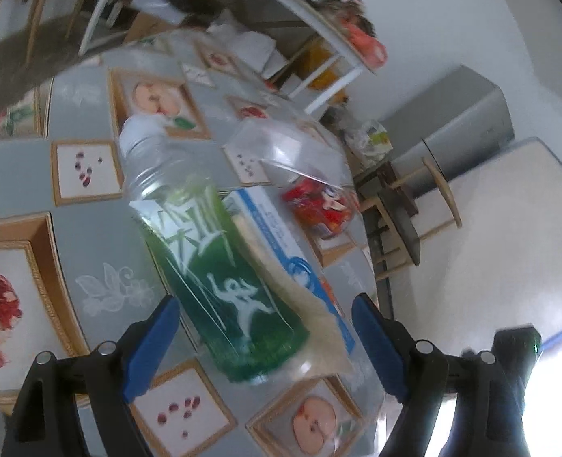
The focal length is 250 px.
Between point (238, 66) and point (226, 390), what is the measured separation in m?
0.64

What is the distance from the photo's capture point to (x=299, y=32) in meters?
1.42

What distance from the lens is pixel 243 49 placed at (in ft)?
3.61

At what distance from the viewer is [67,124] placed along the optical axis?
6.03 inches

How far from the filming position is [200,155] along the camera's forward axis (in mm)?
271

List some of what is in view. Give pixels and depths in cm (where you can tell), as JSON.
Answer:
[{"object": "plastic bottle", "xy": [217, 265], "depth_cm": 14.6}, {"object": "clear container", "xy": [306, 165]}]

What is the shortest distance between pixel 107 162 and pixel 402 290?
1.81 meters

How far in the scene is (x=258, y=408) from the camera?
0.17 metres

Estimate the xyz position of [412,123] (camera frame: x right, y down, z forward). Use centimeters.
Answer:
(113.6, -89.8, 178.9)

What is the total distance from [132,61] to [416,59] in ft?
7.70

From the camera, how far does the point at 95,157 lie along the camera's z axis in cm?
16.9

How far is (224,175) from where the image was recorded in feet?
0.93

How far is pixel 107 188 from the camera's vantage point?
0.555ft

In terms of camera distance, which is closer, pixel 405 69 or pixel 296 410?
pixel 296 410

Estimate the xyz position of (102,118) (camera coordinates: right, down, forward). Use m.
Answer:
(-0.179, -0.114, 0.187)

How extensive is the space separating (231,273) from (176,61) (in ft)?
1.30

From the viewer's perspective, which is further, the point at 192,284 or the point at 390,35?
the point at 390,35

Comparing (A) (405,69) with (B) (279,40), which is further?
(A) (405,69)
